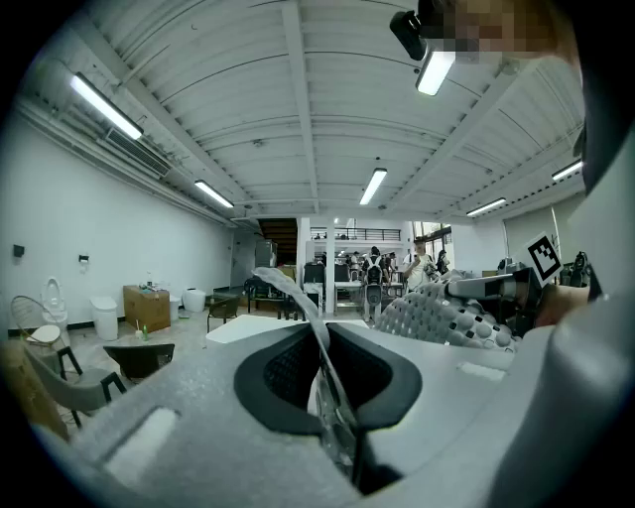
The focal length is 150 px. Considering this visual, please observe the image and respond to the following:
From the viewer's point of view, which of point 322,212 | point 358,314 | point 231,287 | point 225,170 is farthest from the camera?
point 231,287

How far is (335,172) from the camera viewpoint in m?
2.49

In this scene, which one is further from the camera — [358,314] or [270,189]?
[358,314]

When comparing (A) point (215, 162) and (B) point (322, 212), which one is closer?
(A) point (215, 162)

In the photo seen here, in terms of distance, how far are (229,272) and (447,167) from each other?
260.21 inches

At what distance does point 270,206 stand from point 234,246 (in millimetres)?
2397

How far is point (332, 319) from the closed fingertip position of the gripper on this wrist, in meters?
3.40

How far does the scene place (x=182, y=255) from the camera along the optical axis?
115.12 inches

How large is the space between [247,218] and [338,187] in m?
2.80

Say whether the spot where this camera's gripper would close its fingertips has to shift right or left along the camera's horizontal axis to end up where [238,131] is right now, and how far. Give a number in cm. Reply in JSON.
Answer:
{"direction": "left", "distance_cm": 105.7}

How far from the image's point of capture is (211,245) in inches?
158.19

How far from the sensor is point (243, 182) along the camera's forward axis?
2.75 m

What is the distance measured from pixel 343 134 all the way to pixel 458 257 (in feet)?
20.36

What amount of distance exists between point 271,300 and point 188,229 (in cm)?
282.4

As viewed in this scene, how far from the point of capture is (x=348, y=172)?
2479 mm

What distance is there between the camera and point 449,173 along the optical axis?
203.2 cm

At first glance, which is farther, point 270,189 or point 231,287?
point 231,287

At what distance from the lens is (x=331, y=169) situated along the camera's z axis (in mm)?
2415

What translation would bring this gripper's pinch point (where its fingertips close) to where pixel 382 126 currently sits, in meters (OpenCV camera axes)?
(0.758, -1.578, 1.324)

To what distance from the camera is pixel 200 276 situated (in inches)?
140.61

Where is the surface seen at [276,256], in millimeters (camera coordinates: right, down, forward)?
(-1365, 156, 4643)

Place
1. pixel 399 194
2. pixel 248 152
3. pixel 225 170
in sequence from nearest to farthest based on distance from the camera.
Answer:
pixel 248 152 → pixel 225 170 → pixel 399 194

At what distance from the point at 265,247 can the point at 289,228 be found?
1.11 metres

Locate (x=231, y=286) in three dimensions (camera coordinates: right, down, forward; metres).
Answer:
(-3.162, 1.253, 4.896)

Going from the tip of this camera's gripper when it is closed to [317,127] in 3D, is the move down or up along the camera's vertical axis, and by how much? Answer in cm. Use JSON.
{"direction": "up", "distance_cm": 158.4}

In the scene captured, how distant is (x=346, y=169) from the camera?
7.843 feet

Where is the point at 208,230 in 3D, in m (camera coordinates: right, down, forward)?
(-3.289, -0.623, 3.863)
